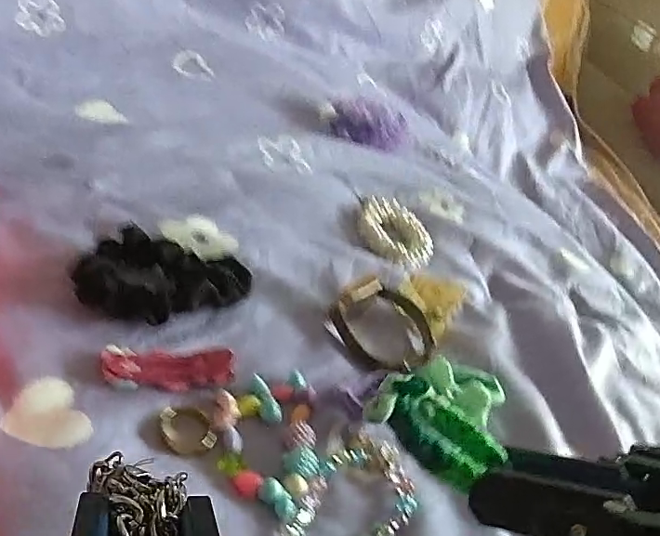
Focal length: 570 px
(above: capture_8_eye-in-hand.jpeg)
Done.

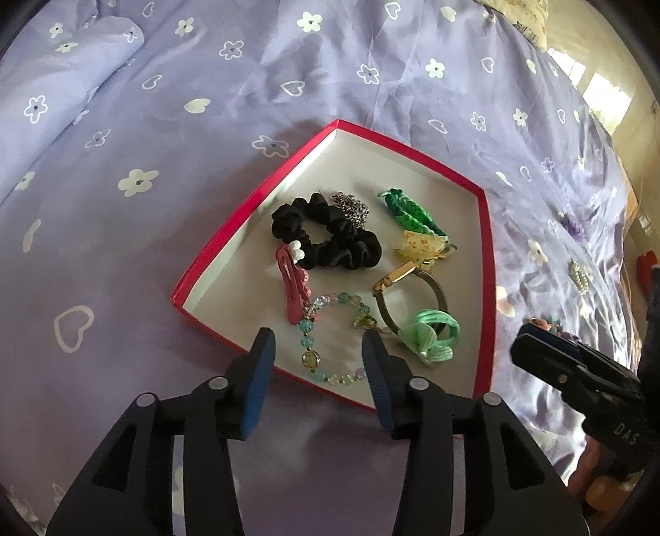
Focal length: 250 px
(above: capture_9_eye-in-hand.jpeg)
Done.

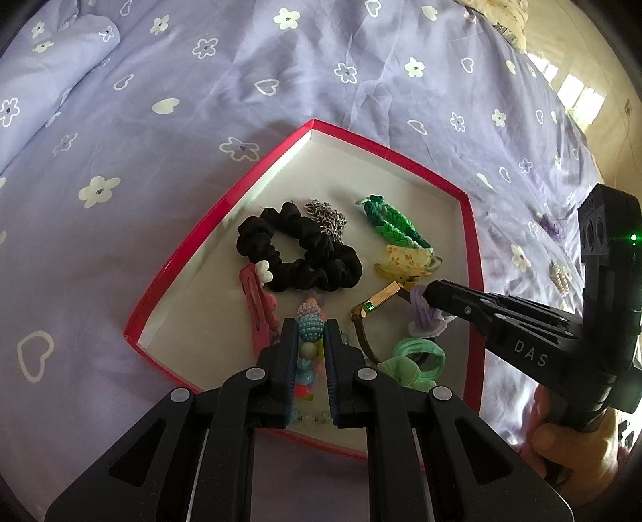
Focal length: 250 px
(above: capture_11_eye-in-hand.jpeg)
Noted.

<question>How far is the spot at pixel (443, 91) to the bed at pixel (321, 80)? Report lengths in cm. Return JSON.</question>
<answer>{"answer_cm": 25.5}</answer>
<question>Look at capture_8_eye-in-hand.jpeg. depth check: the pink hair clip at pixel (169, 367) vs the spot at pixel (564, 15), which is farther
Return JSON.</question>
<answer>{"answer": "spot at pixel (564, 15)"}</answer>
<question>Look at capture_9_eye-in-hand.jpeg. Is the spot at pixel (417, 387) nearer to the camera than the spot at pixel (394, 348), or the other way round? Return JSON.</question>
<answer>{"answer": "spot at pixel (417, 387)"}</answer>
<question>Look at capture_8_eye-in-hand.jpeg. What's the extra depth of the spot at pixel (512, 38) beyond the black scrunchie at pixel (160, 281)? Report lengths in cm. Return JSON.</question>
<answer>{"answer_cm": 56.2}</answer>
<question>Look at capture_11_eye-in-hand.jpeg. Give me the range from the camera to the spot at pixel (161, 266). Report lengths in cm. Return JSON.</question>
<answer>{"answer_cm": 14.1}</answer>
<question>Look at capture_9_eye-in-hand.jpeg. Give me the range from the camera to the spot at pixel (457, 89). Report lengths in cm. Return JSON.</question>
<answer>{"answer_cm": 34.6}</answer>
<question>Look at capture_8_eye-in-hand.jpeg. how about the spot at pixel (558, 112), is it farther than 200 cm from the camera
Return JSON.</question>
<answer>{"answer": false}</answer>
